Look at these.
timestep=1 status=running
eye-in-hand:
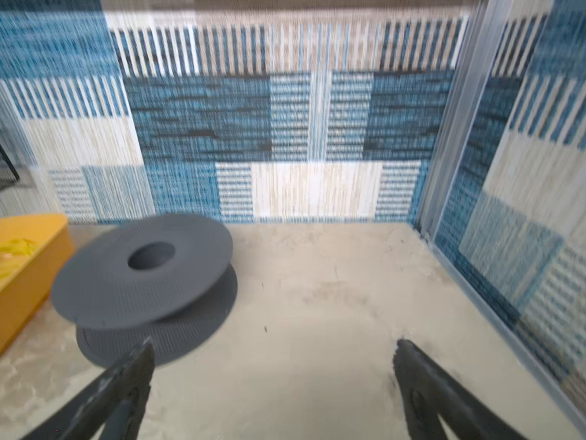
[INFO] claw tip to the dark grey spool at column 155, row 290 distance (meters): 0.209
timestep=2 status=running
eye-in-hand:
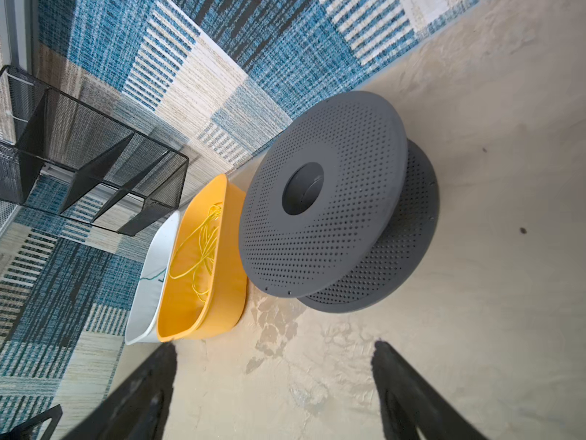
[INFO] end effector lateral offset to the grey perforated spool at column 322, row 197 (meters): 0.045 to the right
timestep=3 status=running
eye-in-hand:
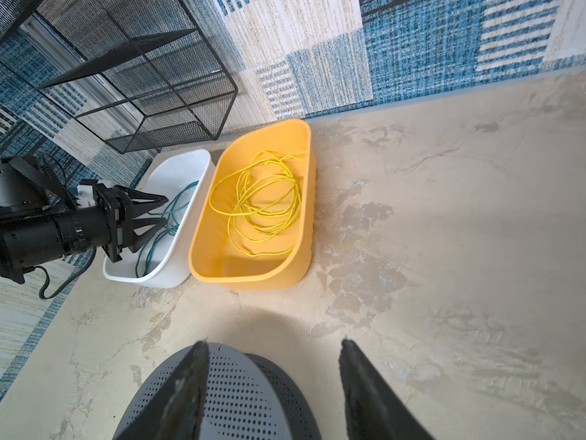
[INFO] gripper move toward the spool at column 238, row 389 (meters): 0.029 to the left; 0.132 down; 0.066 forward
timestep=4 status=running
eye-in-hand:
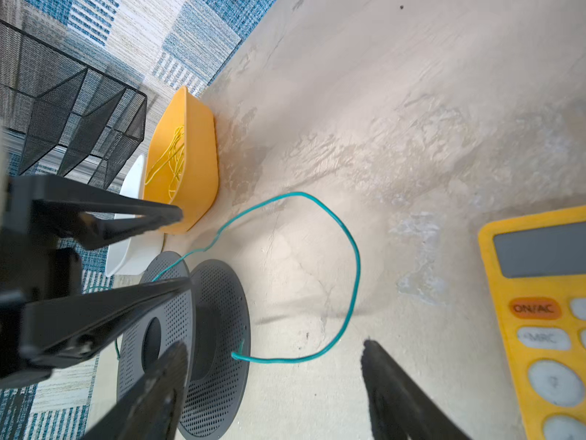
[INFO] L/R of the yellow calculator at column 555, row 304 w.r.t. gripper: right
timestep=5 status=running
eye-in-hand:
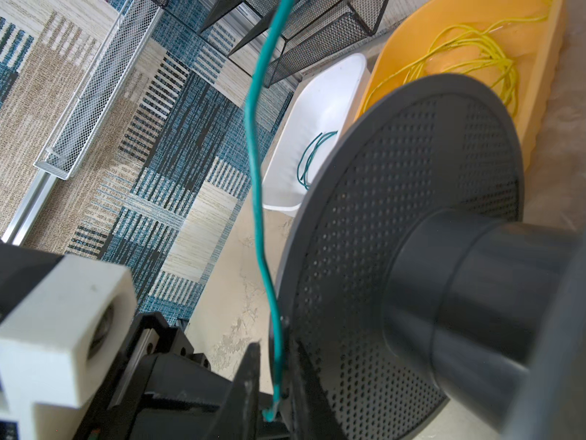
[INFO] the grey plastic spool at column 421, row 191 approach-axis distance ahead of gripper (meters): 0.046
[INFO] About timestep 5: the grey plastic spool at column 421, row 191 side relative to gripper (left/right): right
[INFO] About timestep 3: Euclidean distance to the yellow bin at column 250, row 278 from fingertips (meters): 0.174
